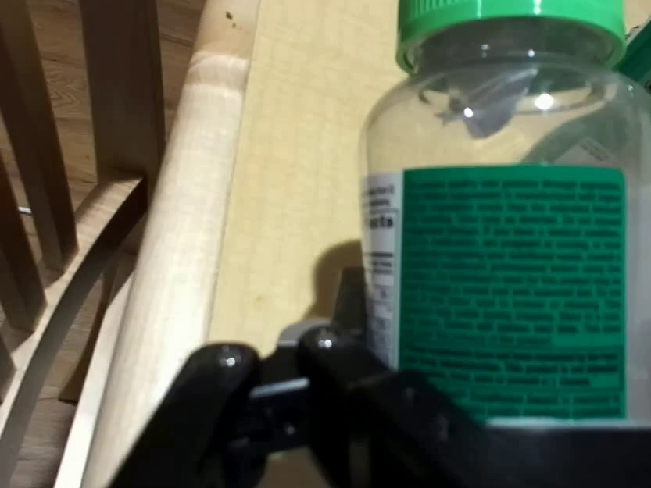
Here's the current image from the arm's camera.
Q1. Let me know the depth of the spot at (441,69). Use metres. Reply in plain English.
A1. The spot at (441,69) sits 0.125 m from the camera.

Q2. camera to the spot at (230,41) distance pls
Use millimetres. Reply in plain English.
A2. The estimated depth of the spot at (230,41) from the camera is 292 mm.

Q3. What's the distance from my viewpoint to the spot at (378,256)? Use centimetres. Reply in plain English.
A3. The distance from the camera to the spot at (378,256) is 12.7 cm.

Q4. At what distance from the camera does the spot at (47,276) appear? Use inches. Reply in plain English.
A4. The spot at (47,276) has a depth from the camera of 16.7 in.

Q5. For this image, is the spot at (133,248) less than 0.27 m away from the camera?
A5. nope

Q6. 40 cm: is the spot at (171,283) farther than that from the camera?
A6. nope

